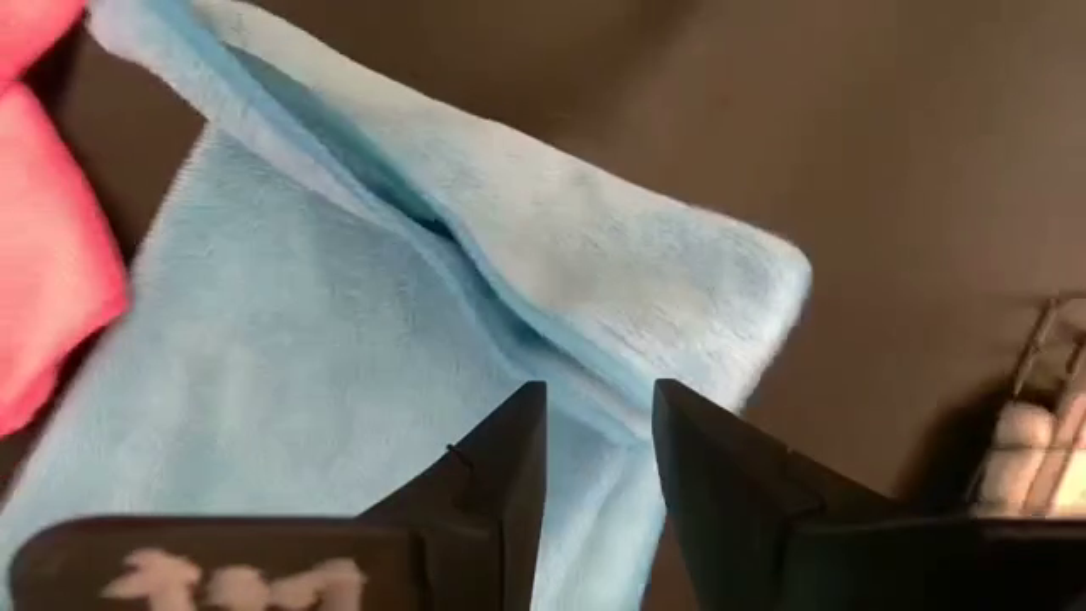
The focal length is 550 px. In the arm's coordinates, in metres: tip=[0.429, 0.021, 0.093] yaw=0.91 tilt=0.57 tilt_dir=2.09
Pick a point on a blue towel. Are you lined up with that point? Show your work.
Blue towel: pixel (397, 263)
Spot straight below the gripper: (511, 401)
Error right in the image ≈ -0.042 m
Error up in the image ≈ 0.047 m
Image right, in the arm's axes = (cos(yaw), sin(yaw)) = (cos(0.91), sin(0.91)) = (0.614, 0.790)
Image up, in the arm's axes = (-sin(yaw), cos(yaw)) = (-0.790, 0.614)
Move = error right · image right + error up · image up = -0.042 · (0.614, 0.790) + 0.047 · (-0.790, 0.614) = (-0.063, -0.004) m
Goal = tip + move = (0.429, 0.021) + (-0.063, -0.004) = (0.366, 0.017) m
Length of the move = √((-0.063)² + (-0.004)²) = 0.063 m
Lined up (within 0.02 m)? 0.063 ≥ 0.02, so no
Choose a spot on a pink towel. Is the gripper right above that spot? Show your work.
Pink towel: pixel (61, 272)
Spot straight below the gripper: (511, 401)
Error right in the image ≈ -0.137 m
Error up in the image ≈ 0.036 m
Image right, in the arm's axes = (cos(yaw), sin(yaw)) = (cos(0.91), sin(0.91)) = (0.614, 0.790)
Image up, in the arm's axes = (-sin(yaw), cos(yaw)) = (-0.790, 0.614)
Move = error right · image right + error up · image up = -0.137 · (0.614, 0.790) + 0.036 · (-0.790, 0.614) = (-0.113, -0.086) m
Goal = tip + move = (0.429, 0.021) + (-0.113, -0.086) = (0.316, -0.065) m
Length of the move = √((-0.113)² + (-0.086)²) = 0.142 m
Lined up (within 0.02 m)? 0.142 ≥ 0.02, so no
